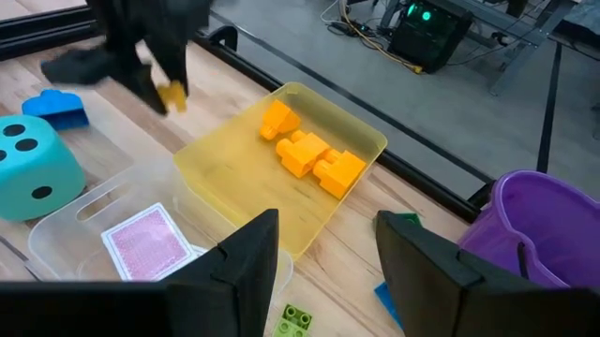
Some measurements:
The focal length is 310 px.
What advance is still needed to bring the fingertips level with the yellow tray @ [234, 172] in millimeters? Reply in plain English. -> Approx. 313 millimeters.
Are my fingertips within 900 millimeters of the purple bucket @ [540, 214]? -> Yes
In the left-right direction, how far is the yellow tray from the fingers in millimeters? Reply in plain English. -> About 106 millimeters left, I think.
